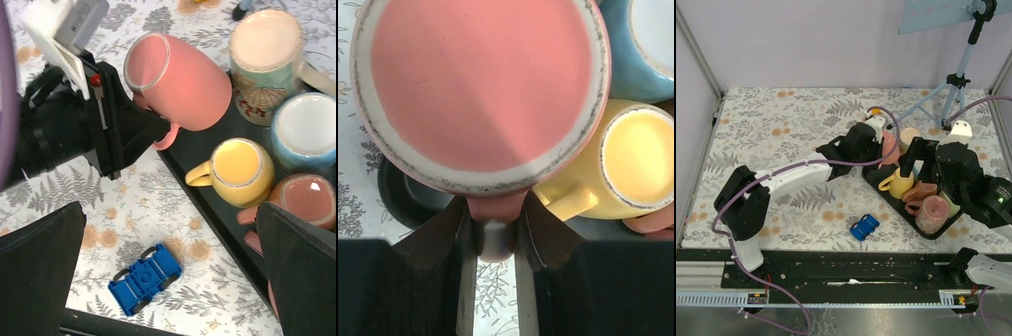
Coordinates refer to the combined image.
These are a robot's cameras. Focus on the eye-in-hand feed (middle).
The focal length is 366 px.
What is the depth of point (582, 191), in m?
0.20
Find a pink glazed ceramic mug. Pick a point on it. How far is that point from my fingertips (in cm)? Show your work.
Where the fingertips would meet: at (498, 182), depth ≈ 14.9 cm
Pink glazed ceramic mug: at (481, 64), depth ≈ 8.1 cm
Forward = object depth - fingertip depth = 8.1 - 14.9 = -6.8 cm
Right of the fingertips ≈ -0.3 cm
Down from the fingertips ≈ -3.4 cm
Distance = √(forward² + right² + down²) = √((-6.8)² + (-0.3)² + (-3.4)²) = 7.6 cm
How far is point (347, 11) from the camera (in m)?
0.26
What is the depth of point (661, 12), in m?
0.22
